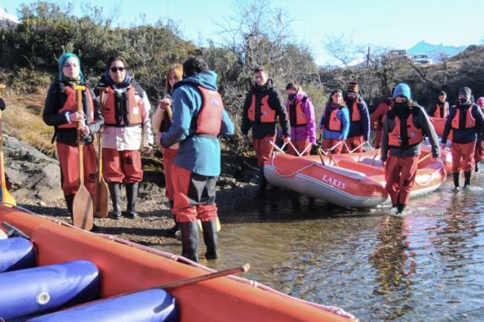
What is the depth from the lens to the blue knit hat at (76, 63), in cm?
548.8
